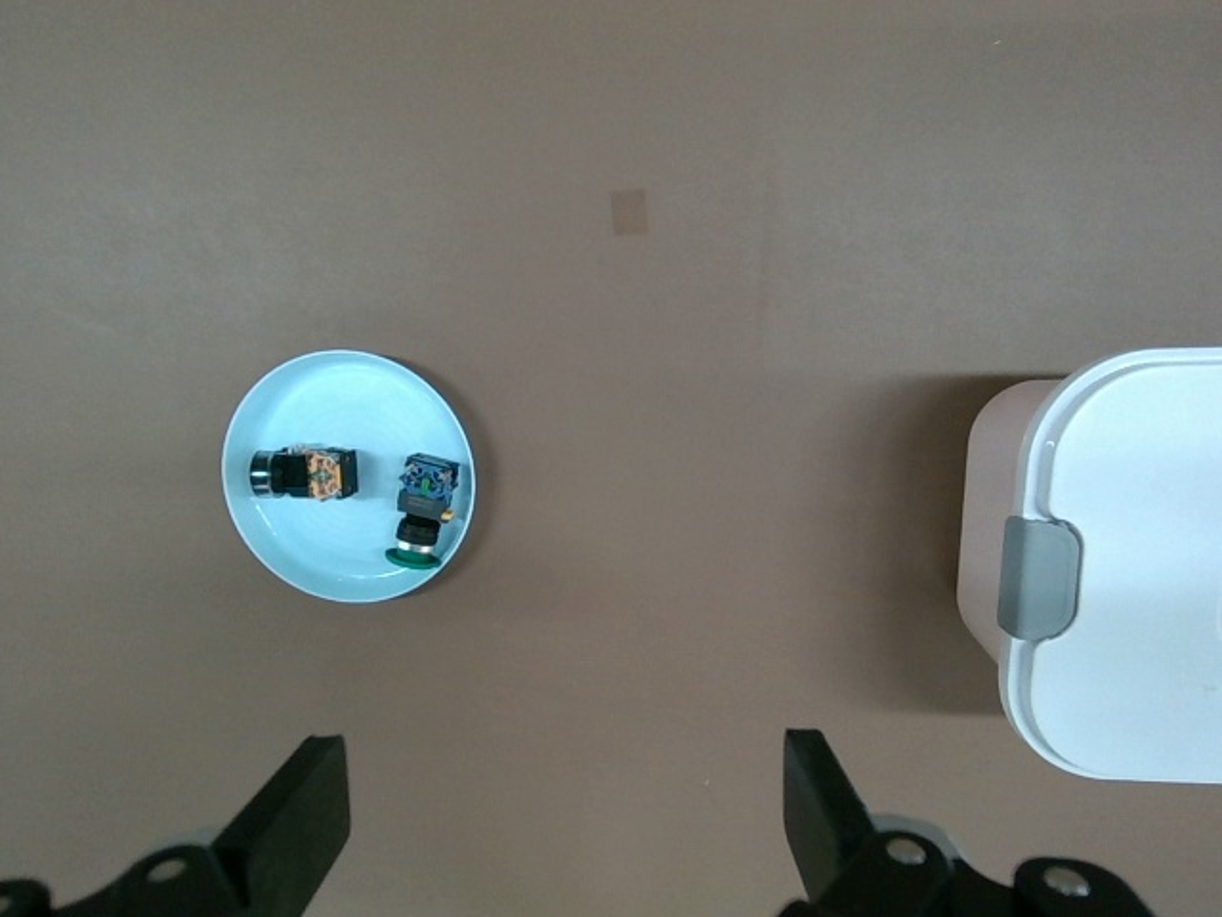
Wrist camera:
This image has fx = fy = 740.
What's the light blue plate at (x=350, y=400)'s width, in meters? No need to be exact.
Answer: 0.18 m
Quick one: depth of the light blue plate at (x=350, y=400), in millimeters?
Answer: 534 mm
